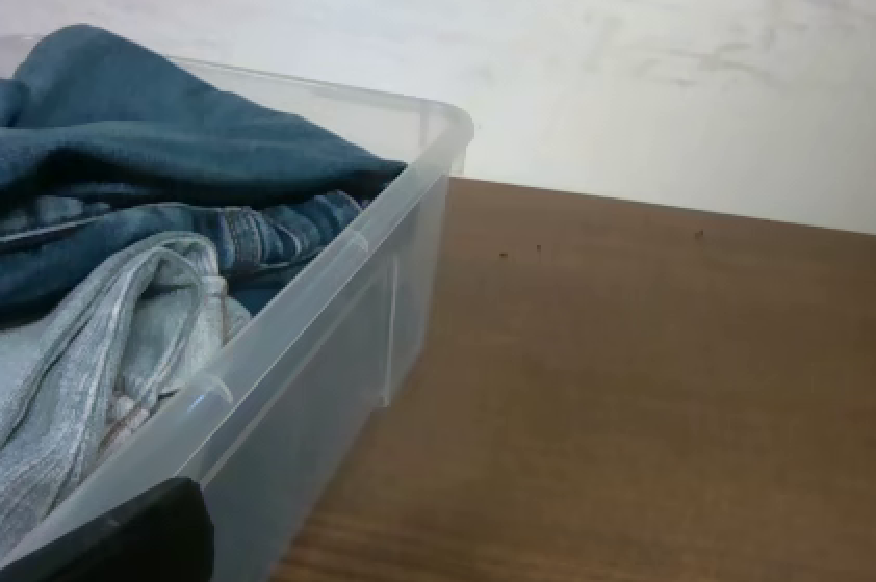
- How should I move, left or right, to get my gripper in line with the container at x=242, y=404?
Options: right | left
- left
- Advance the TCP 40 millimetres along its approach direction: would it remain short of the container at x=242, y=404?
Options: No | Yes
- Yes
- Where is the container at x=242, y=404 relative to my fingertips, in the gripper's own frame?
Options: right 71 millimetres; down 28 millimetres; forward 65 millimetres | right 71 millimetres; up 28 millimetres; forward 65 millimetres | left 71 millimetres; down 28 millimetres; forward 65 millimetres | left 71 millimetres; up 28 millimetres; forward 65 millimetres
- left 71 millimetres; down 28 millimetres; forward 65 millimetres
